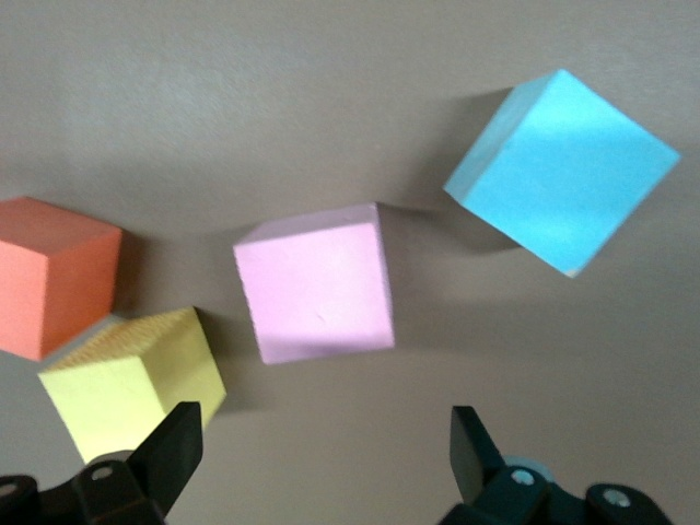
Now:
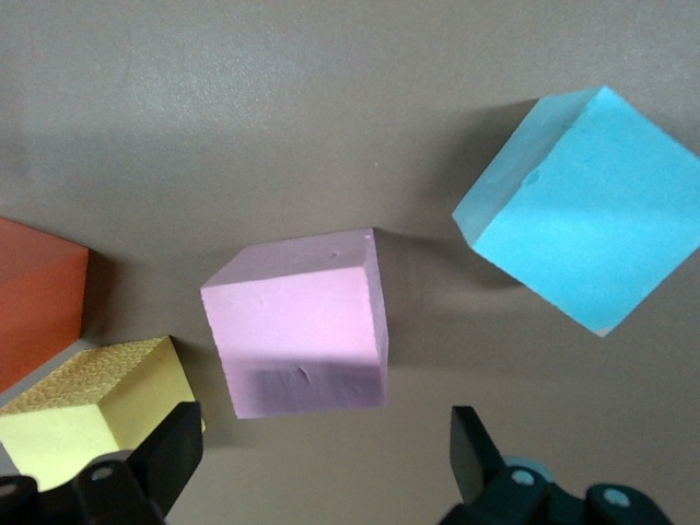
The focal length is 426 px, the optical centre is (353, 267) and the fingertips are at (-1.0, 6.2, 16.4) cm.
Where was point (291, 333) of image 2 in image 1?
[311, 282]
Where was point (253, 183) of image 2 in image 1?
[270, 165]
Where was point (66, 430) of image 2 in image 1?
[111, 382]
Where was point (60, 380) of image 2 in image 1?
[98, 344]
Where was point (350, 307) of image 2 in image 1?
[362, 259]
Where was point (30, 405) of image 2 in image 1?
[76, 362]
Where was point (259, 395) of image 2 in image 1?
[283, 339]
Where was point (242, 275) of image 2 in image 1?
[268, 236]
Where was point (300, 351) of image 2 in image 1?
[318, 298]
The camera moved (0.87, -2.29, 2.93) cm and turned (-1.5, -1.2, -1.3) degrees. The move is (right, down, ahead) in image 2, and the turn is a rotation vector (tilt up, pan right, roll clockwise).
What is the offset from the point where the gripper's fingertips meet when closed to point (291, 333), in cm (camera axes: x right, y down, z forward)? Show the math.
In image 1: (311, 282)
Lens distortion: small
Without the rotation = (311, 282) rotated by (1.5, 1.2, 1.3) degrees = (320, 270)
Shift in y = 270 - 333 = -63 px
Pixels from centre = 270 - 267 = 3 px
Depth = (focal length * move down - pixels from centre * move ahead) / shift = (426 * (-2.29) - 3 * 2.93) / (-63) = (-975.54 - 8.79) / (-63) = -984.33 / (-63) = 15.6 cm
Right of the camera = (x - centre x) * depth / focal length = (291 - 353) * 15.6 / 426 = -2.3 cm
Down from the camera = (y - centre y) * depth / focal length = (333 - 267) * 15.6 / 426 = 2.4 cm
From the fingertips = (right, down, depth) - fingertips = (-2.3, 2.4, 15.6) - (-1.0, 6.2, 16.4) = (-1.3, -3.8, -0.8) cm
If I closed now, would that point be between the fingertips? no
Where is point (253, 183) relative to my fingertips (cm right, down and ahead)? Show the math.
In image 1: (270, 165)
Lens distortion: small
Without the rotation = (270, 165) rotated by (1.5, 1.2, 1.3) degrees = (281, 152)
Shift in y = 152 - 183 = -31 px
Pixels from centre = 152 - 267 = -115 px
Depth = (focal length * move down - pixels from centre * move ahead) / shift = (426 * (-2.29) - (-115) * 2.93) / (-31) = (-975.54 - (-336.95)) / (-31) = -638.59 / (-31) = 20.6 cm
Right of the camera = (x - centre x) * depth / focal length = (253 - 353) * 20.6 / 426 = -4.8 cm
Down from the camera = (y - centre y) * depth / focal length = (183 - 267) * 20.6 / 426 = -4.1 cm
From the fingertips = (right, down, depth) - fingertips = (-4.8, -4.1, 20.6) - (-1.0, 6.2, 16.4) = (-3.8, -10.3, 4.2) cm
If I closed now, would that point be between the fingertips? no
